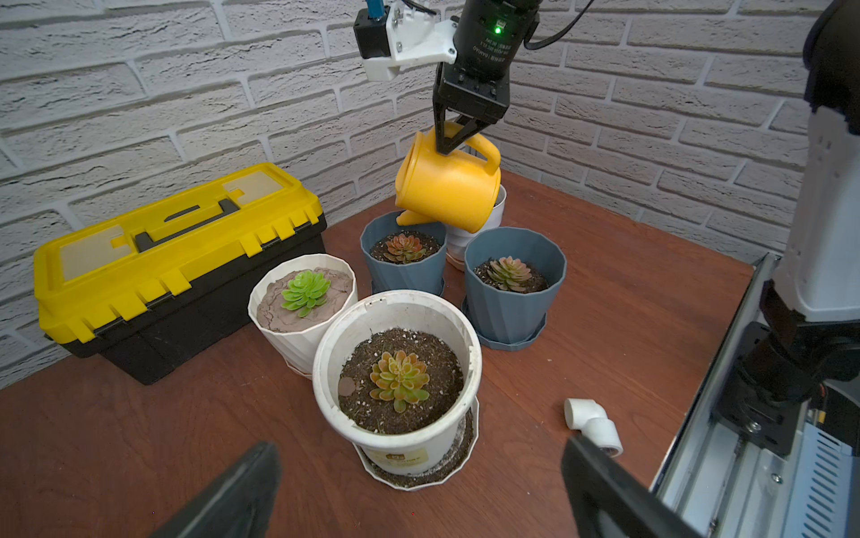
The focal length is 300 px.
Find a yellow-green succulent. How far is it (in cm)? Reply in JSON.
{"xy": [398, 376], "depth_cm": 30.8}
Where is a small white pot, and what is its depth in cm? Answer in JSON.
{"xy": [294, 344], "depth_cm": 36.3}
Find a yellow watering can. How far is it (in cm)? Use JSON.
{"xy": [446, 187], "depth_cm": 37.1}
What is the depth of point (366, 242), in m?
0.49
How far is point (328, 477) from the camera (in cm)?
35.5
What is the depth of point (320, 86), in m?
0.61
